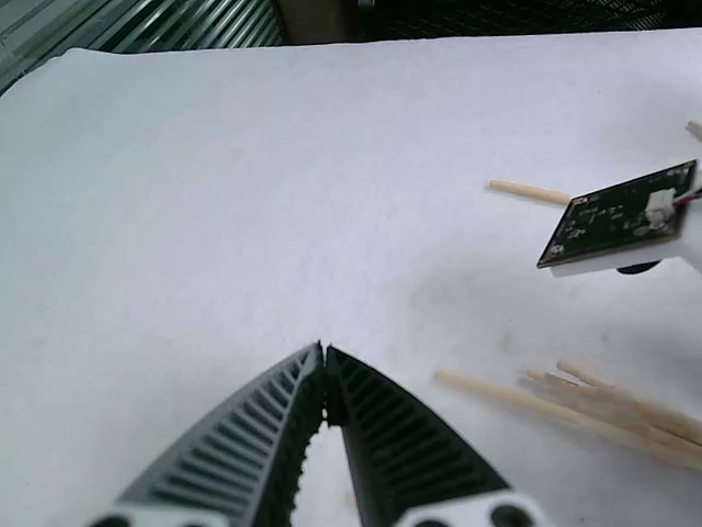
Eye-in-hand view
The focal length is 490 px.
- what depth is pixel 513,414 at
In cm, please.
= 21.4
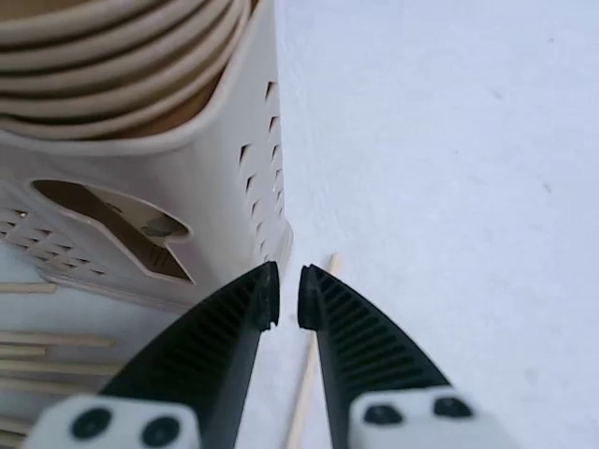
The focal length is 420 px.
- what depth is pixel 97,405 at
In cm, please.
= 7.5
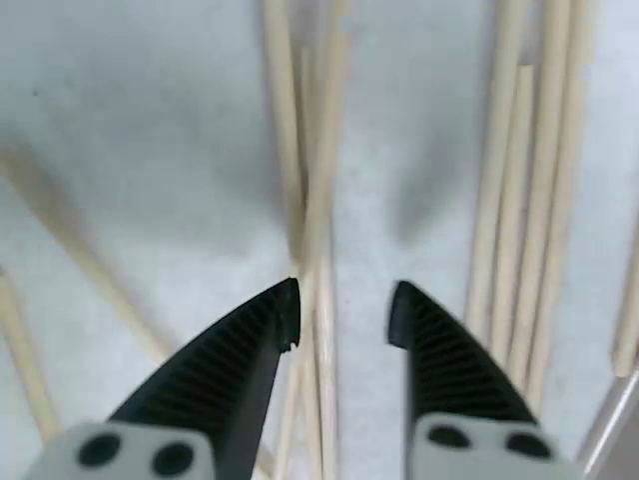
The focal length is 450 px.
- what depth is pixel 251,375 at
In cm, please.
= 9.6
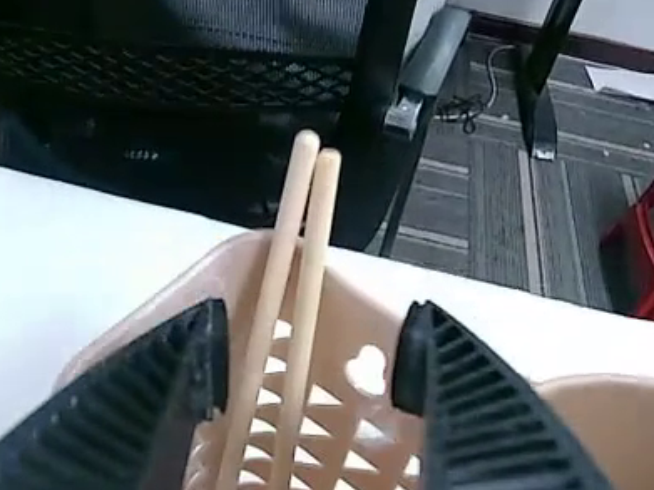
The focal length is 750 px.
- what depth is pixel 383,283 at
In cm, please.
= 39.4
